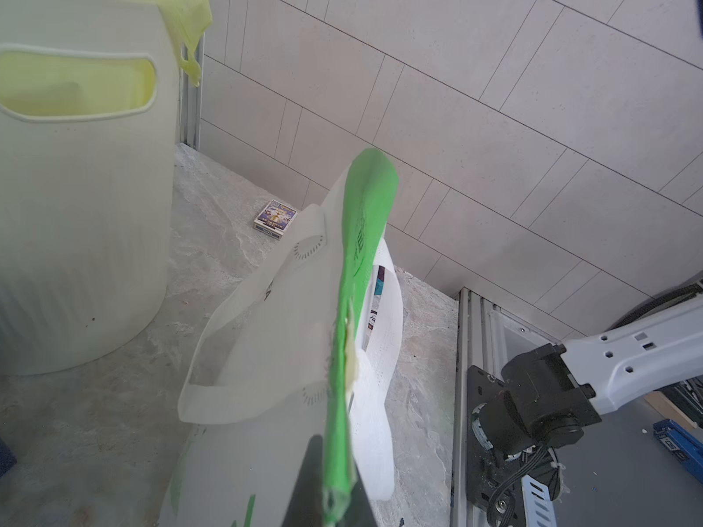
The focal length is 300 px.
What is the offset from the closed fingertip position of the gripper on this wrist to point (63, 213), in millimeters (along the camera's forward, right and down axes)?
(90, -185, -86)

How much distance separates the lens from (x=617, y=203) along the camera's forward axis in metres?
0.526

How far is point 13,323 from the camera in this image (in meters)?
0.207

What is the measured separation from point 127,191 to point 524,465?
503 mm

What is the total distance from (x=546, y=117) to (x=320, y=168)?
0.404m

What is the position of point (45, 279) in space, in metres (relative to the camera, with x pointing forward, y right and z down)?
(0.199, -0.227, 0.011)

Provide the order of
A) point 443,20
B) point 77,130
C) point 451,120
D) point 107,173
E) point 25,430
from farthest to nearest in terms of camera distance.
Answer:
point 451,120
point 443,20
point 25,430
point 107,173
point 77,130

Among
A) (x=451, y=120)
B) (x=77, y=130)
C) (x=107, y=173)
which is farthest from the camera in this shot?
(x=451, y=120)

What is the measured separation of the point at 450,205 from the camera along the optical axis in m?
0.607

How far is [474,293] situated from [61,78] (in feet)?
2.237

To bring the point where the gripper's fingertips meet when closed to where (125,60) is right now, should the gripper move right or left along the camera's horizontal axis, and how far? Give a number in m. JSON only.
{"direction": "left", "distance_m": 0.128}

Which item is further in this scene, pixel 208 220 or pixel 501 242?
pixel 501 242

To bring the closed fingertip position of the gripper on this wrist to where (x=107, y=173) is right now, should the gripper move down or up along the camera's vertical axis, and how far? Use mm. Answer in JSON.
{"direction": "up", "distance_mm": 113}

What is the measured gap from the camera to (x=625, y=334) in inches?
12.72

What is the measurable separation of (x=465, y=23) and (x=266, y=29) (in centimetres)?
34.2

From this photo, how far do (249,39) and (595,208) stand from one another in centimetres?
68.5

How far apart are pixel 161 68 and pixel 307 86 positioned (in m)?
0.428

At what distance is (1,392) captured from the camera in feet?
0.777

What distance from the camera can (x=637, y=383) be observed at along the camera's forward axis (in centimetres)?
30.6

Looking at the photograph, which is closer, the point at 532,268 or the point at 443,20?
the point at 443,20

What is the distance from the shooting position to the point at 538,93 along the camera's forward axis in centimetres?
48.7

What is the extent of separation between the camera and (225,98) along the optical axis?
634 millimetres

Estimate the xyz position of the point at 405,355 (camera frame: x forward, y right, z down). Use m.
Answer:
(0.466, 0.083, 0.138)

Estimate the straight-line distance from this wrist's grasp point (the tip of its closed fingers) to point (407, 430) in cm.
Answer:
33.1

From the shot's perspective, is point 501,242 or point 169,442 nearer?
point 169,442

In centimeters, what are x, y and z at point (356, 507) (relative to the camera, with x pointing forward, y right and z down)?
(6.1, 0.1, 4.9)

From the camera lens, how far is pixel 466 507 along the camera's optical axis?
33.3cm
